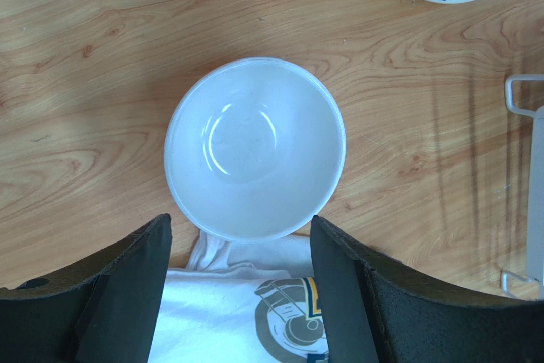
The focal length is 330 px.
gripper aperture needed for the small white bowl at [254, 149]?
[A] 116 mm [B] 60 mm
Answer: [A] 116 mm
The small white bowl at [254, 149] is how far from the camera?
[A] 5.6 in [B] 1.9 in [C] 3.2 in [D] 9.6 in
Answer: [D] 9.6 in
